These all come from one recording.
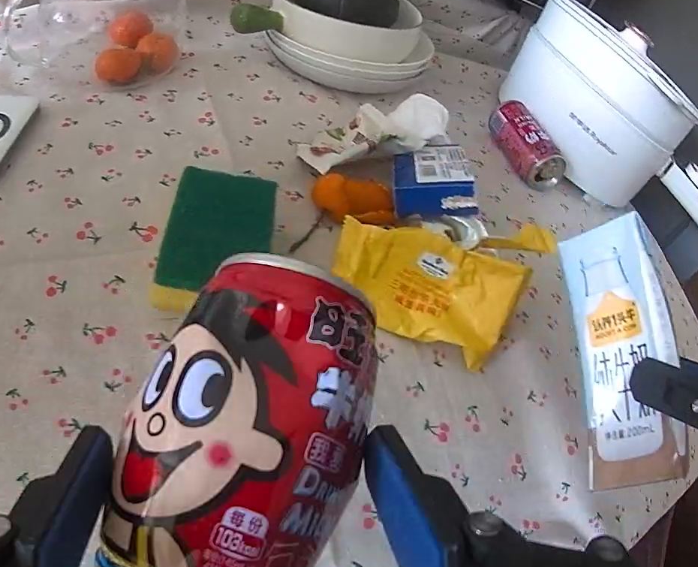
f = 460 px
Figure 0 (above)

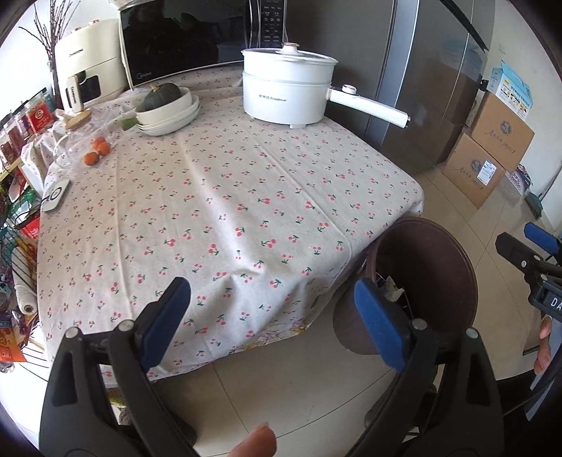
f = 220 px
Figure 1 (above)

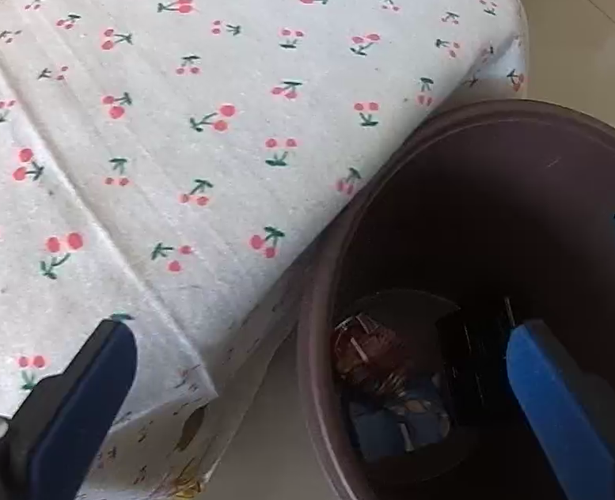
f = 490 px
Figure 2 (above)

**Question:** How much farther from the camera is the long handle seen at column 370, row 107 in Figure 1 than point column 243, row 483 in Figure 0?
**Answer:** 333 mm.

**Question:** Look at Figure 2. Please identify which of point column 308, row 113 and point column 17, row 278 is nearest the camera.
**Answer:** Point column 17, row 278.

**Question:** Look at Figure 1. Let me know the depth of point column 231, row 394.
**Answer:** 380 mm.

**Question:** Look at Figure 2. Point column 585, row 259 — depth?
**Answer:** 314 mm.

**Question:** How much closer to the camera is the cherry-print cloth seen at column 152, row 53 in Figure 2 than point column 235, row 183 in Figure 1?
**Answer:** 146 mm.

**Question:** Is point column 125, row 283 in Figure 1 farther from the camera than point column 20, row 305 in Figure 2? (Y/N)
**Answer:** Y.

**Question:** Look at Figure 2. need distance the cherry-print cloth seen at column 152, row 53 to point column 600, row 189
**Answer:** 271 mm.

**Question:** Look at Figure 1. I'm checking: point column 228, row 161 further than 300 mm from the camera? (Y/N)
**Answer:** Y.

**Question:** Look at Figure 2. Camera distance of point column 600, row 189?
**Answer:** 269 mm.

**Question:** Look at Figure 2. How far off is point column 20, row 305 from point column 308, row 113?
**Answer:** 127 mm.

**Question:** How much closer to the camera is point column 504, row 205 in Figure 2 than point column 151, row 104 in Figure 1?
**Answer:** 87 mm.

